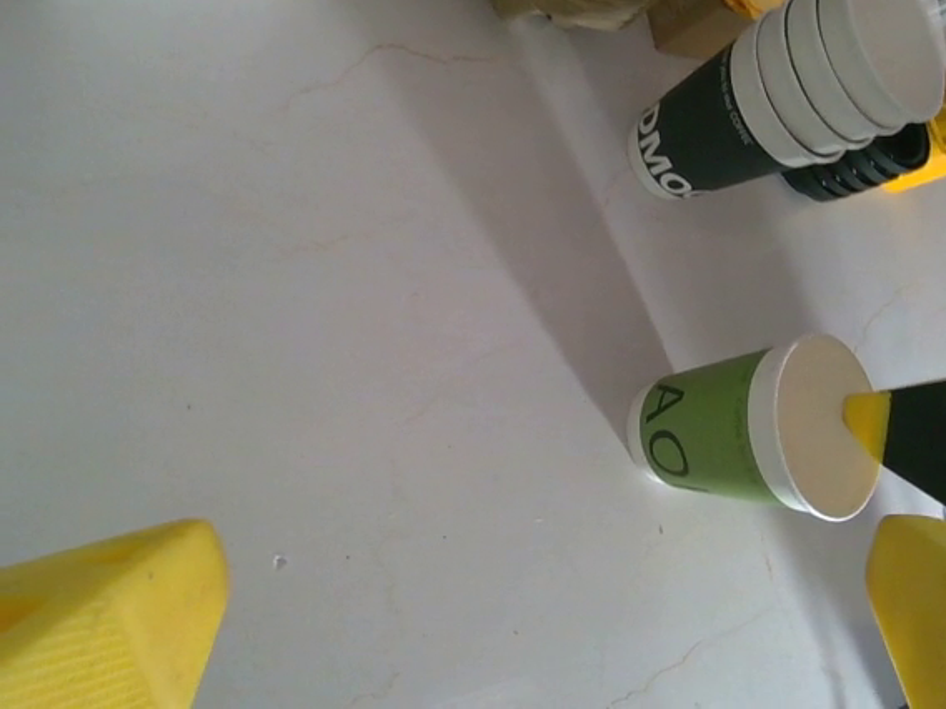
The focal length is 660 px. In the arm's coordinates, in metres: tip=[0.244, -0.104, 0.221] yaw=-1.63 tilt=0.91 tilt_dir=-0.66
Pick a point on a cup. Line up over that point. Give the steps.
Cup: at (750, 426)
Going straight down, the gripper lands at: (238, 511)
Offset right in the image ≈ 0.194 m
Offset up in the image ≈ 0.033 m
Image right, in the arm's axes = (cos(yaw), sin(yaw)) = (cos(-1.63), sin(-1.63)) = (-0.059, -0.998)
Image up, in the arm's axes = (-sin(yaw), cos(yaw)) = (0.998, -0.059)
Move = offset right · image right + offset up · image up = 0.194 · (-0.059, -0.998) + 0.033 · (0.998, -0.059) = (0.021, -0.196) m
Target = tip + move = (0.244, -0.104) + (0.021, -0.196) = (0.265, -0.300) m
Distance to move = √(0.021² + (-0.196)²) = 0.197 m
Lined up already (within 0.02 m)? 0.197 ≥ 0.02, so no
